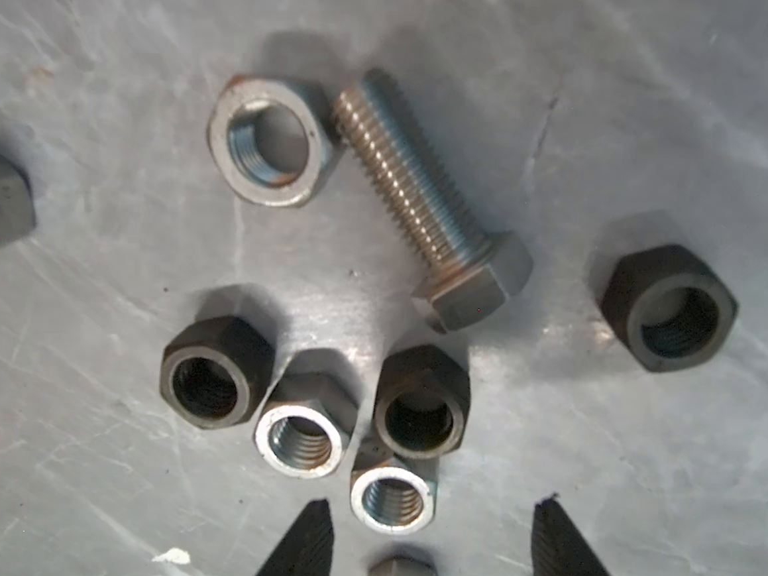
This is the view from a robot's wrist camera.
The fingertips would draw even with the black hex nut @ (421, 417) after a forward move of 3cm.
